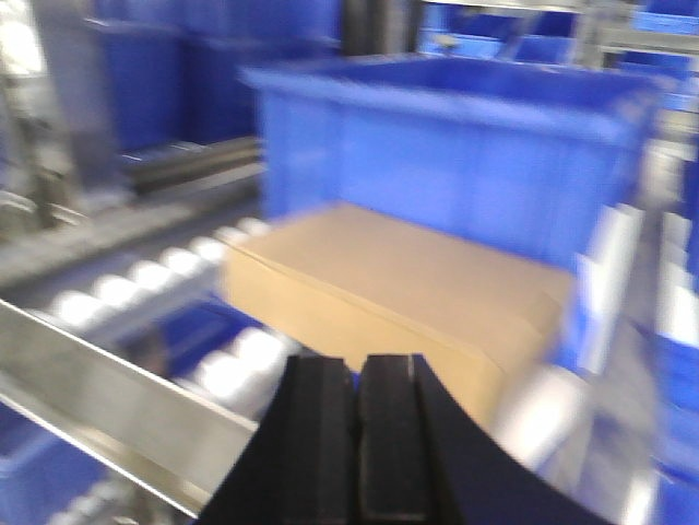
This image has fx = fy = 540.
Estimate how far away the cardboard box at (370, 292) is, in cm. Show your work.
Physical size ≈ 23.8 cm
Endpoints: (238, 245), (543, 355)
Size in pixels = √((543 − 238)² + (355 − 245)²) = 324 px
Distance = focal length × physical size ÷ size in pixels = 540 × 23.8 ÷ 324 = 39.7 cm
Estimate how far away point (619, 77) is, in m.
0.70
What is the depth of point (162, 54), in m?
0.82
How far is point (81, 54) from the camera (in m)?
0.51
